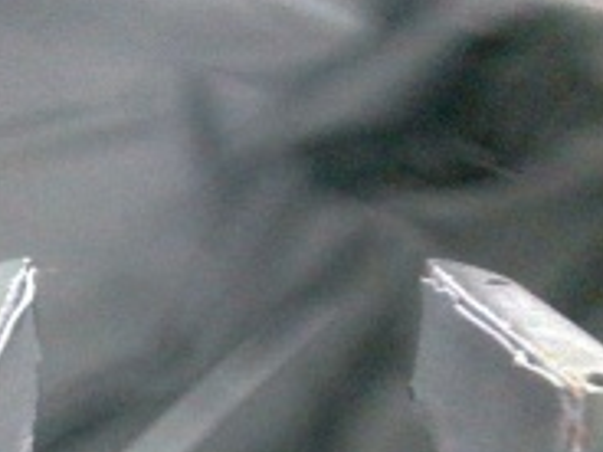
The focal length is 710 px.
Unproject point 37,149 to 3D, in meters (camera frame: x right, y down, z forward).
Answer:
(-0.067, -0.020, 0.174)

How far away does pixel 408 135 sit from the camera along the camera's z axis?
191 mm

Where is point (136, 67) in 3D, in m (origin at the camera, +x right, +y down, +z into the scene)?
(-0.046, -0.044, 0.196)

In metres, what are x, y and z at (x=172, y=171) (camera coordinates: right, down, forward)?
(-0.032, -0.013, 0.174)

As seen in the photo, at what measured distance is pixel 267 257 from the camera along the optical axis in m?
0.16

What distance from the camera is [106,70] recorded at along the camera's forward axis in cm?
19.3

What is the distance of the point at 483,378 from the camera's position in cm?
8.8

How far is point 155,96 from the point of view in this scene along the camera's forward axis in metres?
0.19

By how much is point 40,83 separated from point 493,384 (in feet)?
0.49

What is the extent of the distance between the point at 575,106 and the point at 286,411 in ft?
0.39

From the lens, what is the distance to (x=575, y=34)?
0.731ft

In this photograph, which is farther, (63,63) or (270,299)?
(63,63)

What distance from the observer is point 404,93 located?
7.89 inches

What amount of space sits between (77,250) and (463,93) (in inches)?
4.38

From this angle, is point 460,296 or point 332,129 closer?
point 460,296

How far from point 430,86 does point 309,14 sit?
4.3 cm

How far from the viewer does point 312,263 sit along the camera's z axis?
16.4 centimetres

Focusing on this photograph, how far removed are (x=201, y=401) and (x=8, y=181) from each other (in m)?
0.07

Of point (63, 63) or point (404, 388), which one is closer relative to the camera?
point (404, 388)

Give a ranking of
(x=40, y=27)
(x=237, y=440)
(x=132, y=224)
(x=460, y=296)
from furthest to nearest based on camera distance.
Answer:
(x=40, y=27) > (x=132, y=224) > (x=237, y=440) > (x=460, y=296)

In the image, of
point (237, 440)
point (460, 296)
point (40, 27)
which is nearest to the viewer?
point (460, 296)

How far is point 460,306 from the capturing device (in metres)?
0.09

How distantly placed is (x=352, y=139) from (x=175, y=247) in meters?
0.06
